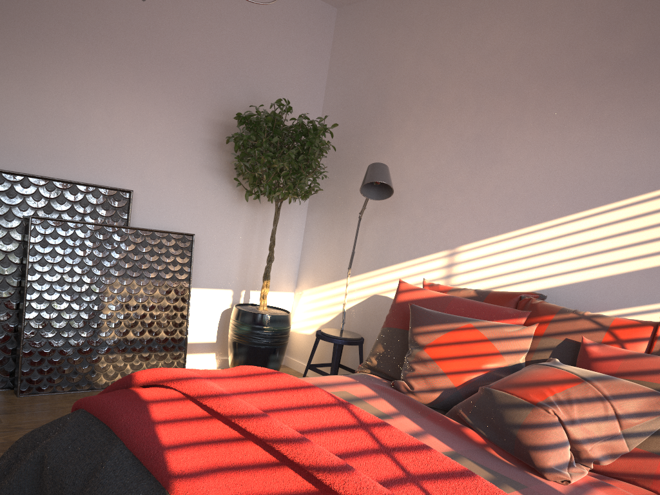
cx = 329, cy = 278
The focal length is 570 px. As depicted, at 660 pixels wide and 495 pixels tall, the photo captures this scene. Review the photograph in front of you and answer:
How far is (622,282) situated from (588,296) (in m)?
0.18

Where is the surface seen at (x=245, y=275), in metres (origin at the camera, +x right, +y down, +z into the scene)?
(-0.65, -0.03, 4.40)

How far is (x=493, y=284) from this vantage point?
3.35m

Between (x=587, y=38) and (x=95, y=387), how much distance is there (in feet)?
11.2

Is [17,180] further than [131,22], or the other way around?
[131,22]

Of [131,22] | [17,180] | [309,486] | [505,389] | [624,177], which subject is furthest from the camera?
[131,22]

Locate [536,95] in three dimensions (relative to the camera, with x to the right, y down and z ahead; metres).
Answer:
(1.16, -1.03, 3.21)

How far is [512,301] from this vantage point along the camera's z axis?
301 cm

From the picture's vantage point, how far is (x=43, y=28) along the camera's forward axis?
3.23 meters

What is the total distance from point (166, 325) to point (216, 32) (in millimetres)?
2023

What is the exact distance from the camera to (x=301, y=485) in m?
1.48

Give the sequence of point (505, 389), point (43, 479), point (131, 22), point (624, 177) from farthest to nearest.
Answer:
1. point (131, 22)
2. point (624, 177)
3. point (505, 389)
4. point (43, 479)

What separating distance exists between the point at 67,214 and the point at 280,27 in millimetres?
2068

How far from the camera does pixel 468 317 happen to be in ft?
9.39

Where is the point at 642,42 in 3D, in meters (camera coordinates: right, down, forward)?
(1.53, -1.16, 2.80)

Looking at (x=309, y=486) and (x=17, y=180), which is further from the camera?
(x=17, y=180)

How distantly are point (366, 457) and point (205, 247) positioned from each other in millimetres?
2799

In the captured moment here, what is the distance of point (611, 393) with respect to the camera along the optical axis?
2.00m

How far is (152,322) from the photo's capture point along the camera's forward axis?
3.71 metres

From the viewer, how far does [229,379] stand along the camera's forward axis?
2213 mm

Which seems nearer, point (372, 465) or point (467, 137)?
point (372, 465)

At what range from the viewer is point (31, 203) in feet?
10.7

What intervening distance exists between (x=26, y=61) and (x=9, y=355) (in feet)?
5.47
